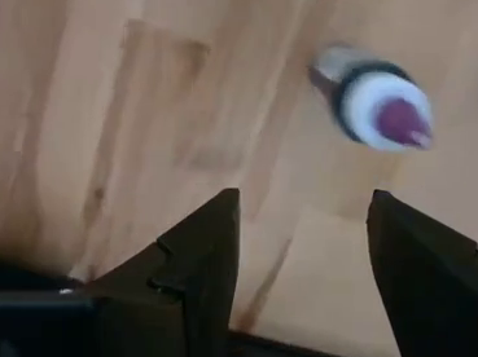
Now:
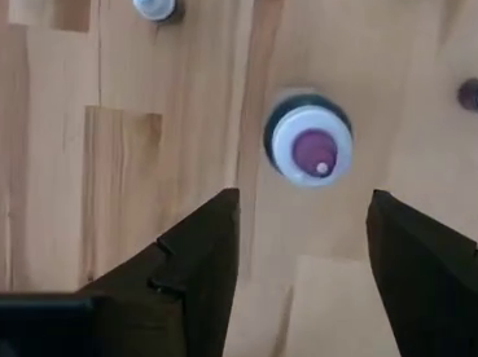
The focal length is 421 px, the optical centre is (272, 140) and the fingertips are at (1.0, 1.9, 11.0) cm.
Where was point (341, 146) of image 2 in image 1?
[426, 120]
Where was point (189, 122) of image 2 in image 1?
[233, 59]
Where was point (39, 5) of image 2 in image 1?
out of view
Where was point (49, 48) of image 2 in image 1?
out of view
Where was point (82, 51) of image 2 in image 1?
out of view
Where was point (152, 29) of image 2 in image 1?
out of view
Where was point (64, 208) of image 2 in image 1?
[86, 118]
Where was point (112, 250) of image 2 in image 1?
[127, 170]
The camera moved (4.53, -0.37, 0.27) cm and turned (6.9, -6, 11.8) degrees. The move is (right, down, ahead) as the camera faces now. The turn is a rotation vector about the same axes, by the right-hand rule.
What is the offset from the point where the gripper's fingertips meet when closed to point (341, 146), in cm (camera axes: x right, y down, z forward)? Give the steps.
In image 1: (426, 120)
Lens distortion: small
With the camera's turn undone = (426, 120) rotated by (-6.9, 6, -11.8) degrees = (475, 134)
Shift in x = 475 - 341 = 134 px
Pixels from centre = 475 - 272 = 203 px
Depth = (focal length * move right - pixels from centre * move ahead) / shift = (421 * 4.53 - 203 * 0.27) / 134 = (1907.13 - 54.81) / 134 = 1852.32 / 134 = 13.8 cm
Right of the camera = (x - centre x) * depth / focal length = (341 - 272) * 13.8 / 421 = 2.3 cm
Down from the camera = (y - centre y) * depth / focal length = (146 - 140) * 13.8 / 421 = 0.2 cm
Offset = (right, down, depth) - fingertips = (2.3, 0.2, 13.8) - (1.0, 1.9, 11.0) = (1.3, -1.7, 2.8) cm
Would the fingertips close on that exact spot? no
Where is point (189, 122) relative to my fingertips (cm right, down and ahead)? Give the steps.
In image 1: (233, 59)
Lens distortion: small
With the camera's turn undone = (233, 59) rotated by (-6.9, 6, -11.8) degrees = (267, 116)
Shift in x = 267 - 189 = 78 px
Pixels from centre = 267 - 272 = -5 px
Depth = (focal length * move right - pixels from centre * move ahead) / shift = (421 * 4.53 - (-5) * 0.27) / 78 = (1907.13 - (-1.35)) / 78 = 1908.48 / 78 = 24.5 cm
Right of the camera = (x - centre x) * depth / focal length = (189 - 272) * 24.5 / 421 = -4.8 cm
Down from the camera = (y - centre y) * depth / focal length = (122 - 140) * 24.5 / 421 = -1.0 cm
Offset = (right, down, depth) - fingertips = (-4.8, -1.0, 24.5) - (1.0, 1.9, 11.0) = (-5.8, -2.9, 13.5) cm
Would the fingertips close on that exact spot? no
